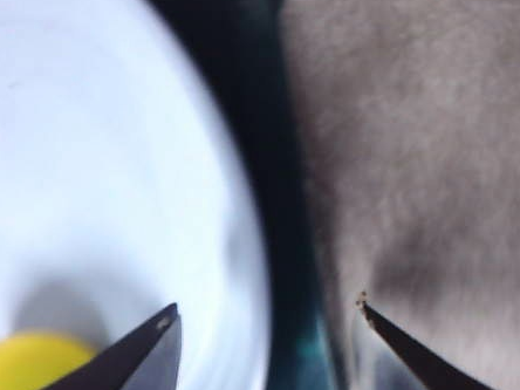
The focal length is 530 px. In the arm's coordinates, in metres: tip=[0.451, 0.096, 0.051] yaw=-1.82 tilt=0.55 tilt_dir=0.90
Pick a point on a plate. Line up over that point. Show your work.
Plate: at (61, 170)
Spot straight below the gripper: (321, 307)
Offset right in the image ≈ -0.091 m
Offset up in the image ≈ 0.035 m
Image right, in the arm's axes = (cos(yaw), sin(yaw)) = (cos(-1.82), sin(-1.82)) = (-0.247, -0.969)
Image up, in the arm's axes = (-sin(yaw), cos(yaw)) = (0.969, -0.247)
Move = offset right · image right + offset up · image up = -0.091 · (-0.247, -0.969) + 0.035 · (0.969, -0.247) = (0.056, 0.080) m
Target = tip + move = (0.451, 0.096) + (0.056, 0.080) = (0.507, 0.176) m
Length of the move = √(0.056² + 0.080²) = 0.098 m
Lined up already (within 0.02 m)? 0.098 ≥ 0.02, so no
